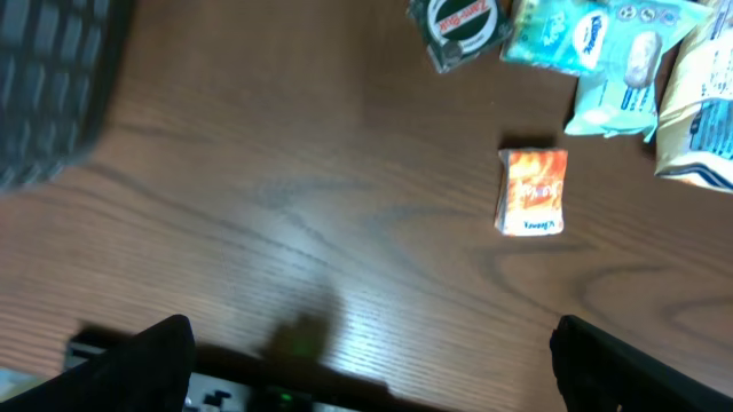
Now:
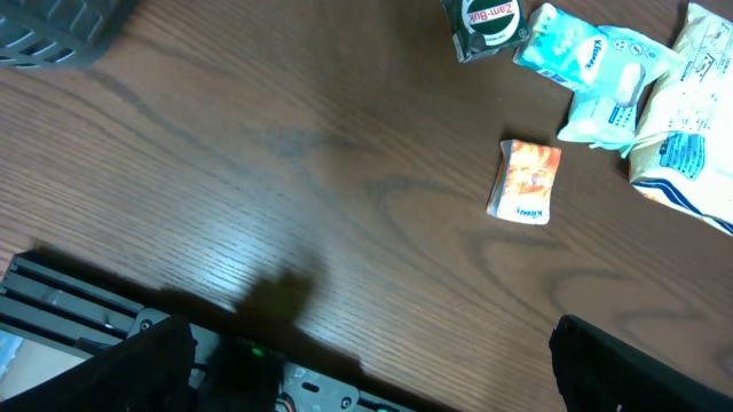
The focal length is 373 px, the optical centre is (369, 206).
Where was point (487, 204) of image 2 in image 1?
[494, 218]
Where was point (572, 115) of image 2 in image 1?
[578, 105]
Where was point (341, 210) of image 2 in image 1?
[343, 249]
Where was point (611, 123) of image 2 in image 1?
[624, 109]
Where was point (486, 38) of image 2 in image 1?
[462, 44]
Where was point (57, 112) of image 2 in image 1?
[70, 208]
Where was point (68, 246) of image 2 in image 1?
[108, 322]
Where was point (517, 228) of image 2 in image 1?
[530, 238]
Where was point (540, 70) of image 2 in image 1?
[532, 63]
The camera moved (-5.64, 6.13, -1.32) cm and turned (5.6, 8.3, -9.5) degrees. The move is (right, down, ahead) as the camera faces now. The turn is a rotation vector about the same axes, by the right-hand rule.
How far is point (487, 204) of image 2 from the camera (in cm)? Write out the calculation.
In image 1: (494, 218)
Lens distortion: small
With the camera's turn undone = (494, 218) rotated by (-5.6, -8.3, 9.5) degrees = (431, 269)
Parallax in y = 269 − 204 = 65 px
Pixels from centre = 269 − 206 = 63 px
Depth = (focal length × move down − pixels from centre × move ahead) / parallax = (373 × 6.13 − 63 × (-1.32)) / 65 = (2286.49 − (-83.16)) / 65 = 2369.65 / 65 = 36.5 cm
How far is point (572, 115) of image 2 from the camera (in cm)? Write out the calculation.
In image 1: (578, 105)
Lens distortion: small
With the camera's turn undone = (578, 105) rotated by (-5.6, -8.3, 9.5) degrees = (519, 177)
Parallax in y = 177 − 115 = 62 px
Pixels from centre = 177 − 206 = -29 px
Depth = (focal length × move down − pixels from centre × move ahead) / parallax = (373 × 6.13 − (-29) × (-1.32)) / 62 = (2286.49 − 38.28) / 62 = 2248.21 / 62 = 36.3 cm
